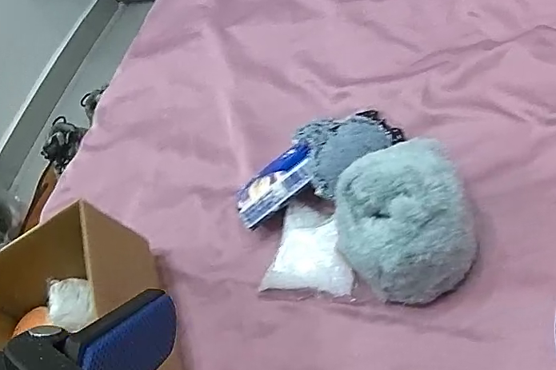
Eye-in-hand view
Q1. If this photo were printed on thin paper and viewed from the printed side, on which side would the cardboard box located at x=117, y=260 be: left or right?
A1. Left.

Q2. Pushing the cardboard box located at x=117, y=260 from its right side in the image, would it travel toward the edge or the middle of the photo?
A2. The edge.

